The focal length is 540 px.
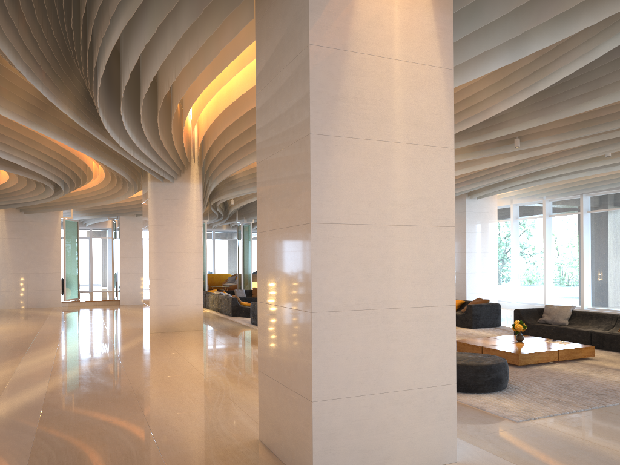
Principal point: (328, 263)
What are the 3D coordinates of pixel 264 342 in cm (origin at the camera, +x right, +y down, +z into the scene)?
(-56, 70, 471)

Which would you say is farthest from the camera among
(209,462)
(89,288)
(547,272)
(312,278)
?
(89,288)

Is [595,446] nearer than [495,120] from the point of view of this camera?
Yes

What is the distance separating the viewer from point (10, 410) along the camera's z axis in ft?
19.4

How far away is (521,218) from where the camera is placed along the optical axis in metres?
17.8

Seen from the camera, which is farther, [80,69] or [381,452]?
[80,69]

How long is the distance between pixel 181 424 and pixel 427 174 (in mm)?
3415

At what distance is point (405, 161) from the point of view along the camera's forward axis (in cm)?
408

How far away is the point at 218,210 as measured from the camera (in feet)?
63.4

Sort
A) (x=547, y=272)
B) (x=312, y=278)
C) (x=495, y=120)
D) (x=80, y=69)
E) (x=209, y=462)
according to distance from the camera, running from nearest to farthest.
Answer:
(x=312, y=278) → (x=209, y=462) → (x=80, y=69) → (x=495, y=120) → (x=547, y=272)

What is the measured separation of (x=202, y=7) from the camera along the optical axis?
14.4ft

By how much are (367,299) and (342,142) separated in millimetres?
1150

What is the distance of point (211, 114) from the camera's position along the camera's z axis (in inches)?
351

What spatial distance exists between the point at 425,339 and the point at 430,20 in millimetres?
2481

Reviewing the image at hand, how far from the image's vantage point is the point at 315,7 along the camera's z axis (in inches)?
148

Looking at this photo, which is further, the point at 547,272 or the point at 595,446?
the point at 547,272

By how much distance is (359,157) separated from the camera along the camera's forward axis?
3.91m

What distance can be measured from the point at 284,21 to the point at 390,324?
8.13ft

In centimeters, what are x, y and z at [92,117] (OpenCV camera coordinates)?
(-340, -211, 774)

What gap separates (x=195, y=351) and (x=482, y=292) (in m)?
9.90

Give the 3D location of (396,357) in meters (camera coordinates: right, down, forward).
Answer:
(0.51, 0.71, 4.04)

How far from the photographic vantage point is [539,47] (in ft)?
15.9

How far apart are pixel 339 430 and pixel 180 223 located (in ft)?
32.3
